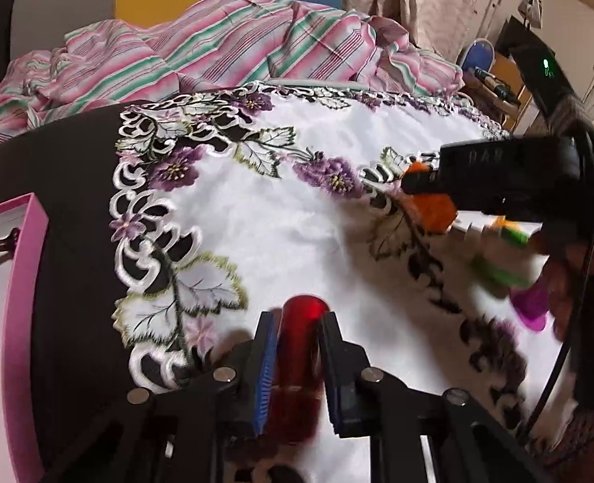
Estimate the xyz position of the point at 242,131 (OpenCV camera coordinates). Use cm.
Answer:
(-5.5, -11.1, 26.8)

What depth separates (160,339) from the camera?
0.440 ft

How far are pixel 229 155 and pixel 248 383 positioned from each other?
0.210m

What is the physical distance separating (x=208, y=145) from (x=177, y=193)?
67mm

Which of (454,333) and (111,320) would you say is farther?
(454,333)

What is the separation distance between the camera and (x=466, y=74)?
1.340m

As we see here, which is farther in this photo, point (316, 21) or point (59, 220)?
point (316, 21)

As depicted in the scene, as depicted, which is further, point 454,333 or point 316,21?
point 316,21

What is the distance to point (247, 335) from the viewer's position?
14.5cm

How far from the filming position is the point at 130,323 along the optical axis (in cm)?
13.5

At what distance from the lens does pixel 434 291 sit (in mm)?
186

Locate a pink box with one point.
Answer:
(34,273)

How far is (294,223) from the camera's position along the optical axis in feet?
0.667

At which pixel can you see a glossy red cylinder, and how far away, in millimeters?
[301,356], 102 millimeters

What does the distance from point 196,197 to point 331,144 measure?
0.161 meters

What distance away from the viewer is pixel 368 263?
193 millimetres

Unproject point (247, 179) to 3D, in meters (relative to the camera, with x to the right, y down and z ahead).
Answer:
(-0.040, -0.051, 0.224)

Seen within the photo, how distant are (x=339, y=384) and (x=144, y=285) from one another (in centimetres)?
13.1

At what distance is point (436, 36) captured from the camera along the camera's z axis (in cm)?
106.5
